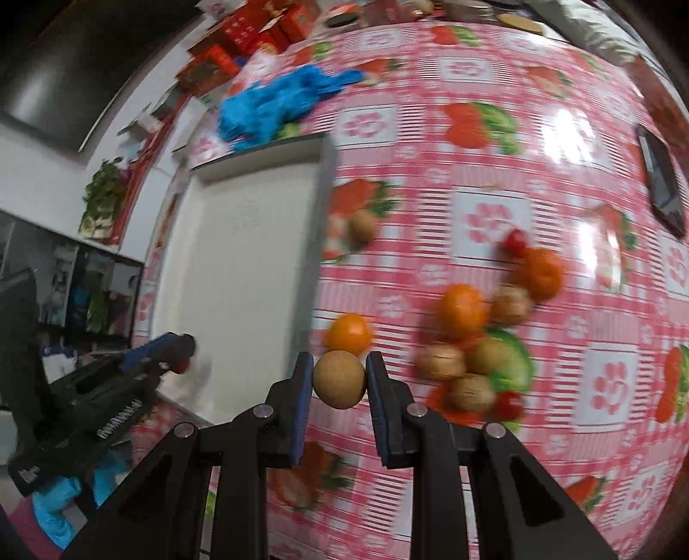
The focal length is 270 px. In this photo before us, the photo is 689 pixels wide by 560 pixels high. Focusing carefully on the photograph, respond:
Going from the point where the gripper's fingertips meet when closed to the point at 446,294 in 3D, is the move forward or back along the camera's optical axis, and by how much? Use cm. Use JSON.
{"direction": "forward", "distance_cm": 3.7}

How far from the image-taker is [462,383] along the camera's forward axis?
158mm

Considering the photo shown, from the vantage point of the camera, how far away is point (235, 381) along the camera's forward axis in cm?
24.2

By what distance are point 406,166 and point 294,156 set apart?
0.401ft

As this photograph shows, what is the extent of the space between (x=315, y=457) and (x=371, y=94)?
40.5 centimetres

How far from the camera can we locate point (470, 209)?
0.645 feet

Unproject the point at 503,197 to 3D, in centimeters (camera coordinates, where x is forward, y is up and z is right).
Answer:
(18.7, 8.4, 14.3)

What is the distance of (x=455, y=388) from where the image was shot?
162 millimetres

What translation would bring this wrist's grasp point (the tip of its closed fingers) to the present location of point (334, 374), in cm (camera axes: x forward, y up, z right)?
(-1.9, 0.3, -0.3)

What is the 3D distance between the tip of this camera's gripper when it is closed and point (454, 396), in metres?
0.09

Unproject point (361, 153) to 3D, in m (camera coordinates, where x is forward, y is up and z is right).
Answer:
(0.247, 0.147, 0.024)

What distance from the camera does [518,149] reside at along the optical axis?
0.611 ft

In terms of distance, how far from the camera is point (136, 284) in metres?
1.23

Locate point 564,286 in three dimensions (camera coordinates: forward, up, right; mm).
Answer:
(155, 6, 180)

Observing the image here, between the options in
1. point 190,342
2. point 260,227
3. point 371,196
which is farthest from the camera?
point 260,227

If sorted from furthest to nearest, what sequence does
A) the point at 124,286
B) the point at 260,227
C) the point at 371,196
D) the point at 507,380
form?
the point at 124,286 → the point at 260,227 → the point at 371,196 → the point at 507,380

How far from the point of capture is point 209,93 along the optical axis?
4.142ft

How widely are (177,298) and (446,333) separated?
0.31m

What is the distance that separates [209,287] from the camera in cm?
27.9

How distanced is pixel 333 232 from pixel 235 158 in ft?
0.54

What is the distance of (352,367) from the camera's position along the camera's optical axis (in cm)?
11.3

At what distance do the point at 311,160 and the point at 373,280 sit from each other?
152 mm

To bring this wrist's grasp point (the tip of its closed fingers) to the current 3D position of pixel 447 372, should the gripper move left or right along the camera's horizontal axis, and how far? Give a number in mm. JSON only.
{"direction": "right", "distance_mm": 73}

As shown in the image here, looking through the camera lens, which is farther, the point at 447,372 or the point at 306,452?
the point at 306,452

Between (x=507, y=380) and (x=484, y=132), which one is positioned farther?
(x=484, y=132)

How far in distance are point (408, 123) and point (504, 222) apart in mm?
147

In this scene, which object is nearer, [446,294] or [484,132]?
[446,294]
